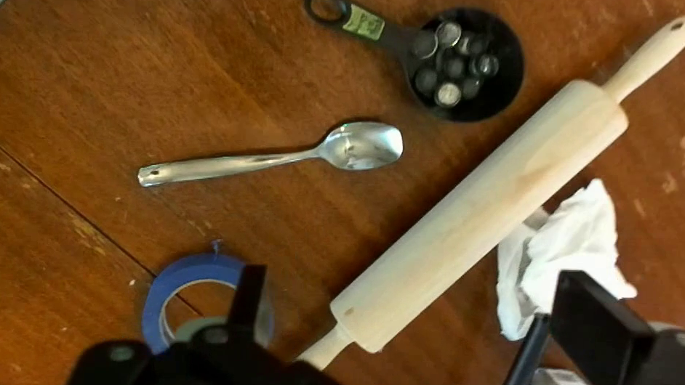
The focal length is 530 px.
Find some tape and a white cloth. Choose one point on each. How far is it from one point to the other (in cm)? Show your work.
Tape: pixel (152, 311), depth: about 43.4 cm
White cloth: pixel (574, 249), depth: about 47.0 cm
Difference in the image plane: about 36.4 cm
Depth difference = 47.0 - 43.4 = 3.6 cm
Distance = sqrt(difference in the image plane^2 + depth difference^2) = sqrt(36.4^2 + 3.6^2) = 36.6 cm
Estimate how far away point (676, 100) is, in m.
0.468
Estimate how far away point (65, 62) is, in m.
0.387
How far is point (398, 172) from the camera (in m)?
0.452
